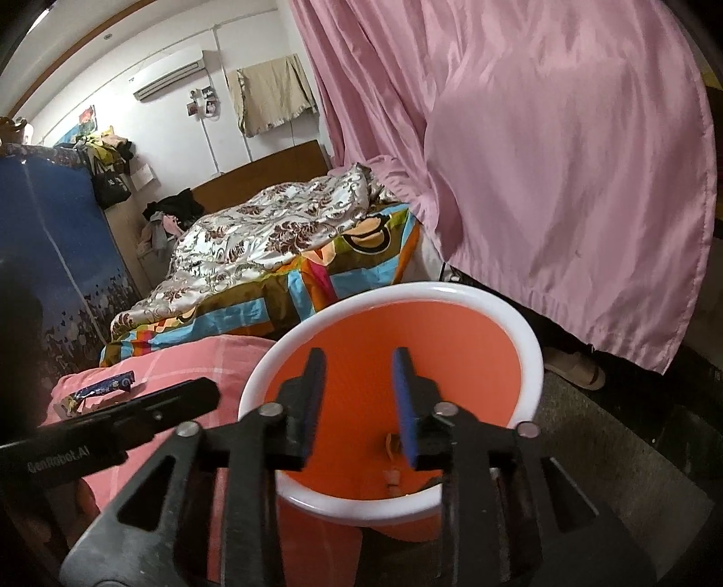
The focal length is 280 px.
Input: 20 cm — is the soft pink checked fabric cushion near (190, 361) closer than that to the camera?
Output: no
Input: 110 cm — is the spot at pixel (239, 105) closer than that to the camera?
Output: no
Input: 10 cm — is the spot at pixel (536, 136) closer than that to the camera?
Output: no
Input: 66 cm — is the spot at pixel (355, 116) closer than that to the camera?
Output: no
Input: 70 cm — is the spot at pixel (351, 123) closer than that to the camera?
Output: no
